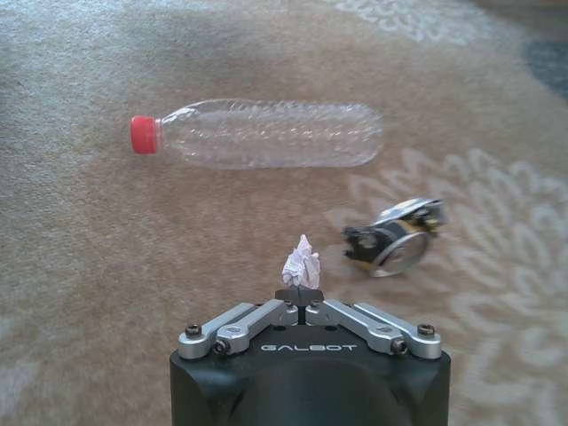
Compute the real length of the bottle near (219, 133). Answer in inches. 8.8
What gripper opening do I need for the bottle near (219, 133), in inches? 2.4
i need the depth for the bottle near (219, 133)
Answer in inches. 11.7
